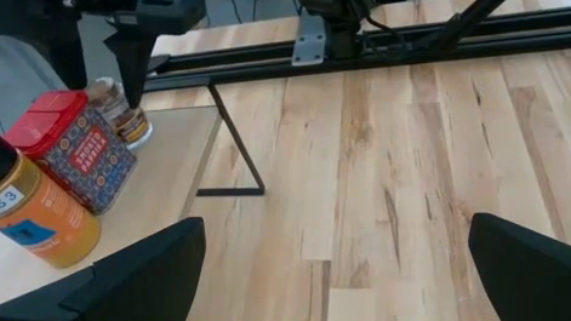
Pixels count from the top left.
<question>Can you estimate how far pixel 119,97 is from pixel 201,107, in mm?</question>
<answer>Around 78 mm, point to point.</answer>
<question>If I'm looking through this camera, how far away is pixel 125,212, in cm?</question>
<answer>32.7 cm, roughly.</answer>
